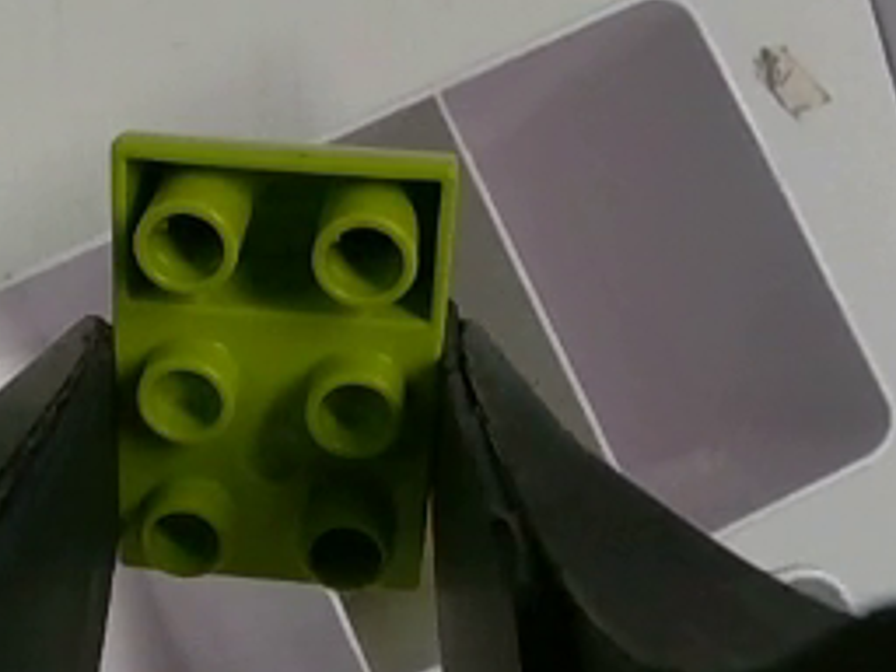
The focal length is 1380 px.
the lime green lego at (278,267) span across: 1.2 in
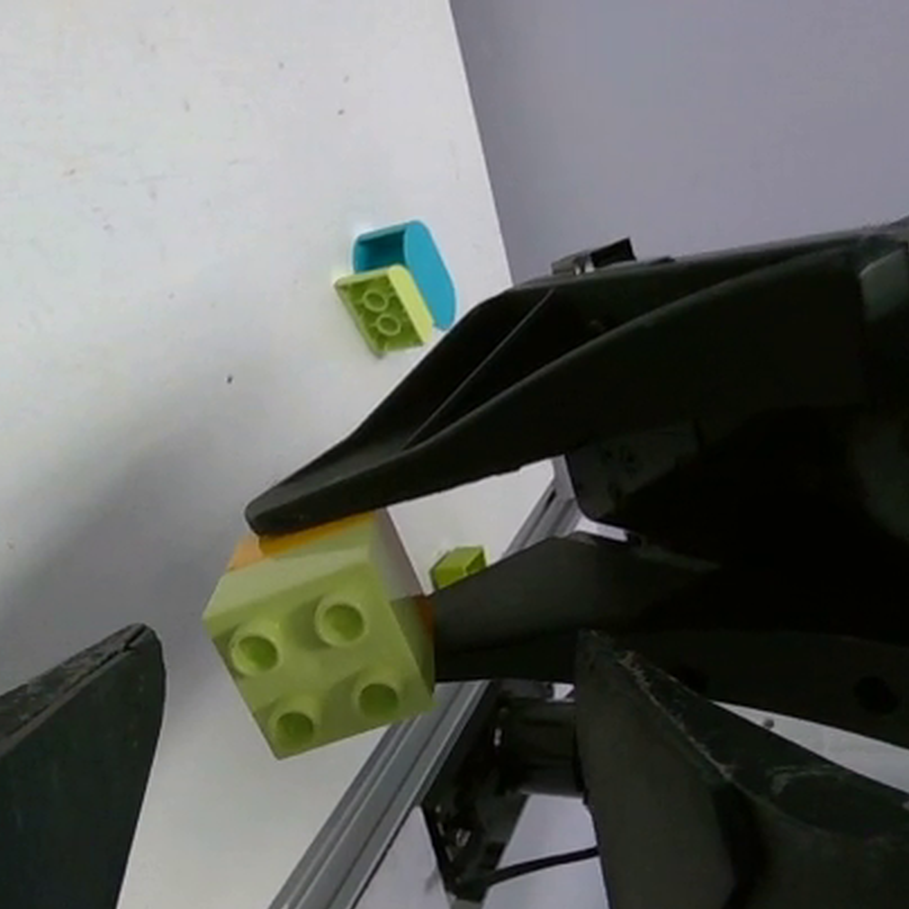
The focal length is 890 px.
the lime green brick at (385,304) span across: 1.5 in
